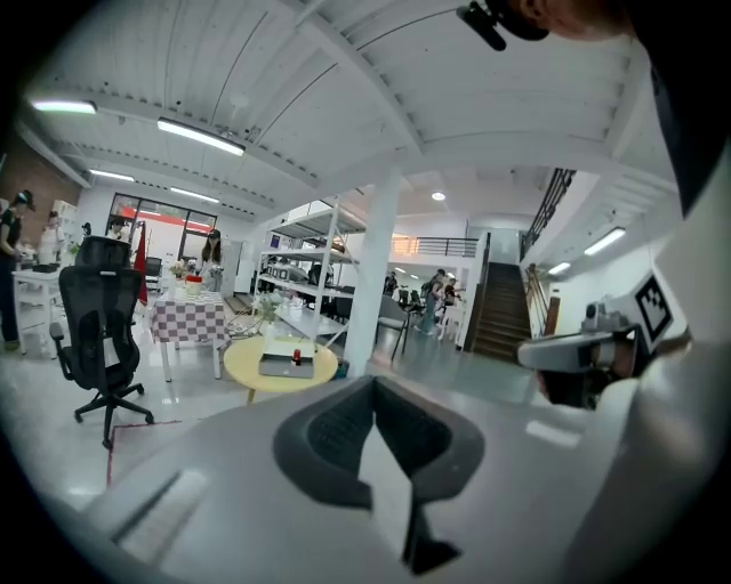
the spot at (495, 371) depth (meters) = 2.09
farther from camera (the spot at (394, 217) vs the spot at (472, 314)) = spot at (472, 314)
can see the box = 1
